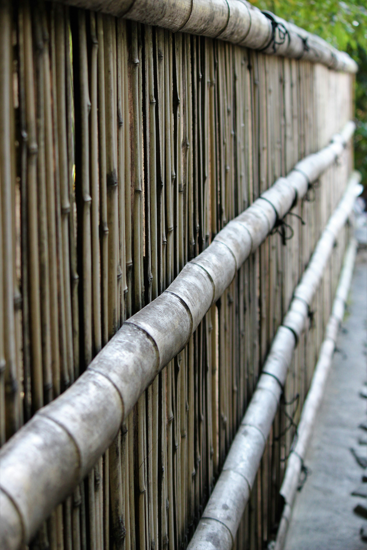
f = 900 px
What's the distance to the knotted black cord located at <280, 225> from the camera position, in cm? 213.0 centimetres.
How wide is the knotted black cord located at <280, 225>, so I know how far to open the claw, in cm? 7.6 centimetres.
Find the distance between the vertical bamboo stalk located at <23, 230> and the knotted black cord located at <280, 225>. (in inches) 43.6 inches.
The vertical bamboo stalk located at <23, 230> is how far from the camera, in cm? 111.2 centimetres.
